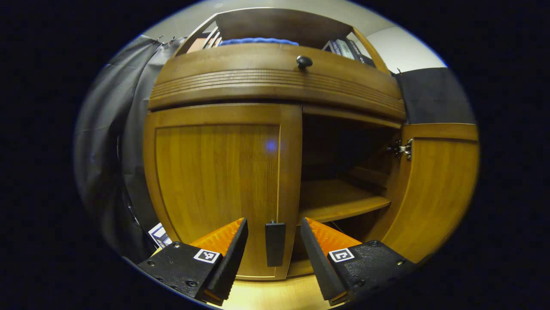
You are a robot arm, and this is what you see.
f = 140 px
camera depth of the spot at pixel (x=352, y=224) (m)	0.397
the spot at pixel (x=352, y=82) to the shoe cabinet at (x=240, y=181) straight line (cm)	26.2
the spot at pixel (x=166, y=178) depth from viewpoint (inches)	6.8
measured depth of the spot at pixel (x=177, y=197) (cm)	17.9
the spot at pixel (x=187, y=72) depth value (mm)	150
